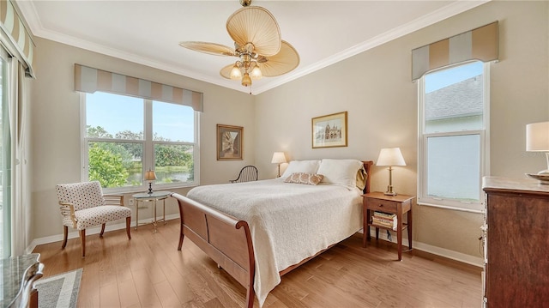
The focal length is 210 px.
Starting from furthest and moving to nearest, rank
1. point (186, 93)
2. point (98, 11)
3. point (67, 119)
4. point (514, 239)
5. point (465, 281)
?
point (186, 93)
point (67, 119)
point (98, 11)
point (465, 281)
point (514, 239)

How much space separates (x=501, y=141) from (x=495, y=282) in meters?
1.88

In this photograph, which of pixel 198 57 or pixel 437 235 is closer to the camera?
pixel 437 235

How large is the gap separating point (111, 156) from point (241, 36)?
302 cm

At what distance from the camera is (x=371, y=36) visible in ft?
9.62

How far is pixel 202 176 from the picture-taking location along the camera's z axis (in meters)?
4.34

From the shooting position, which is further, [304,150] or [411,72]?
[304,150]

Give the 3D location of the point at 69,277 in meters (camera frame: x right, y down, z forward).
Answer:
(-1.98, 1.19, 1.99)

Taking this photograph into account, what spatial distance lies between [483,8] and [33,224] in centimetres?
599

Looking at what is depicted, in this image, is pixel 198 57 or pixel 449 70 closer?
pixel 449 70

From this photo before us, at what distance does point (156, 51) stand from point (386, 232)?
4.48 m

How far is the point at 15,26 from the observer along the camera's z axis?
2006 mm

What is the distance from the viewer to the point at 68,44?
2.97 metres

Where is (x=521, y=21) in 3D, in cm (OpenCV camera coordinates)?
(240, -129, 200)

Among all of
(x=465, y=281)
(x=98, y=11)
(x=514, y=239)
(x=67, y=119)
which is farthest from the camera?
(x=67, y=119)

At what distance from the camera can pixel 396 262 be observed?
2.30 meters

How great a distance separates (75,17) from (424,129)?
4.58m

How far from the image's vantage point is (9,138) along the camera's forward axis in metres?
2.16

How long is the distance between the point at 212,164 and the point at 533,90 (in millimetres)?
4665

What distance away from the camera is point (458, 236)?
2324 mm

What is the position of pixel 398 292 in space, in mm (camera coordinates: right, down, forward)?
(1080, 1203, 1790)

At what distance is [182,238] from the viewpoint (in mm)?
2625

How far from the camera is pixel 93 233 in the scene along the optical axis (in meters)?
3.13
